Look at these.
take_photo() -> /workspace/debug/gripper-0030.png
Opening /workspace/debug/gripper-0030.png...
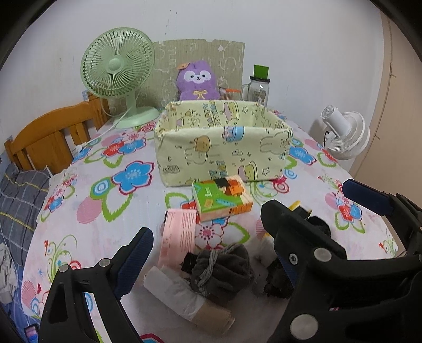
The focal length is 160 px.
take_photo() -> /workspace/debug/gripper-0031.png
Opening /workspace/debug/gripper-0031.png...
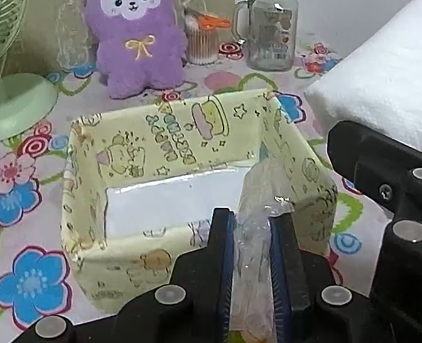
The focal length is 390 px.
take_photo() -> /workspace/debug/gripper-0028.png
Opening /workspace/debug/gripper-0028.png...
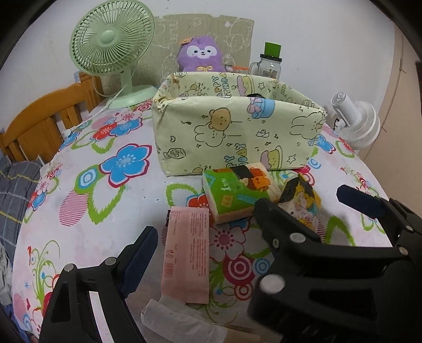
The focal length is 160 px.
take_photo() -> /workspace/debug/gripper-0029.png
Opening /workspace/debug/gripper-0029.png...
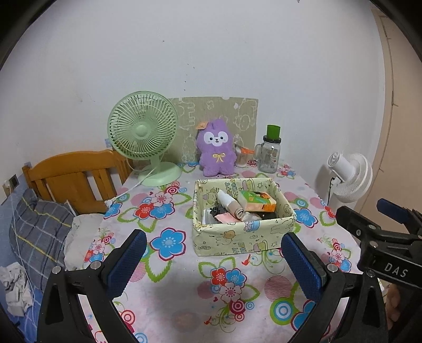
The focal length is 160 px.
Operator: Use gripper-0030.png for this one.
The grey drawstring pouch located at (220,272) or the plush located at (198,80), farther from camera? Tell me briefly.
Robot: Probably the plush.
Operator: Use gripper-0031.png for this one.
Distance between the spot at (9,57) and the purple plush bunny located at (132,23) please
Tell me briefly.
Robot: My estimate is 26.2 cm.
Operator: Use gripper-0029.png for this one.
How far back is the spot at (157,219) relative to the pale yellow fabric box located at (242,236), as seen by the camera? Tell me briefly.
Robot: By about 13.1 cm.
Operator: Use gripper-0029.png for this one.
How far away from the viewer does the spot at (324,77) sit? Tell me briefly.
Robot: Its depth is about 53.6 cm.
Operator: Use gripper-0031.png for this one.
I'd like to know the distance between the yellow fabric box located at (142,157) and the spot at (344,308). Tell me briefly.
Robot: That's roughly 32.5 cm.
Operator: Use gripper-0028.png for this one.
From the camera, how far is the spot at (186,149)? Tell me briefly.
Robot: Roughly 16.1 cm from the viewpoint.
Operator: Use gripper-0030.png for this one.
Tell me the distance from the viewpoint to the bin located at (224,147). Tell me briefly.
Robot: Approximately 20.9 cm.
